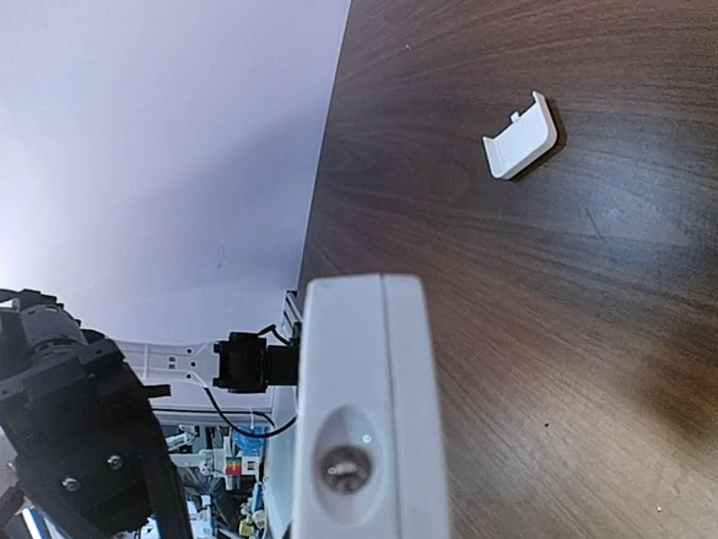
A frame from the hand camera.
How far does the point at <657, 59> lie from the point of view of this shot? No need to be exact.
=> It's roughly 6 inches from the lens.
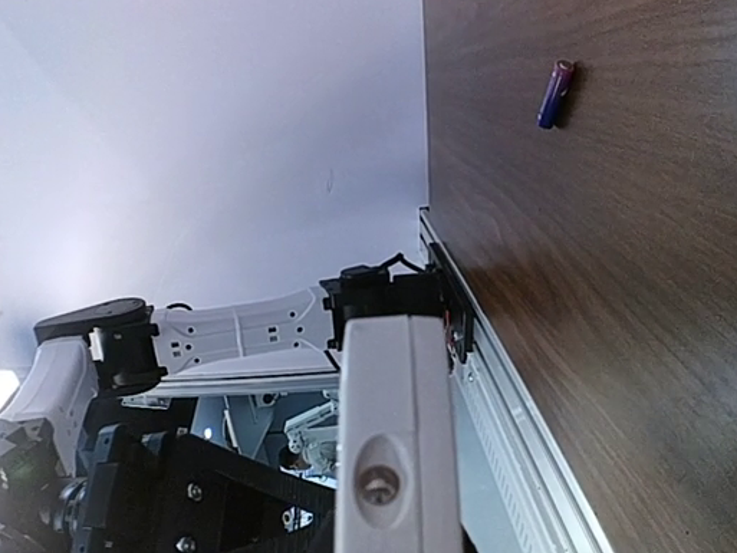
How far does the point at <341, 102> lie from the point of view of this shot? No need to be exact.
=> It's roughly 26 inches from the lens.
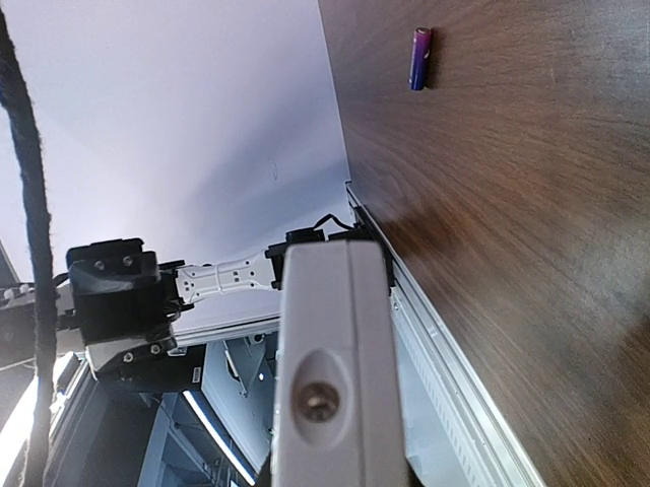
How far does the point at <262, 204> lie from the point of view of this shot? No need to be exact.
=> It's roughly 27 inches from the lens.
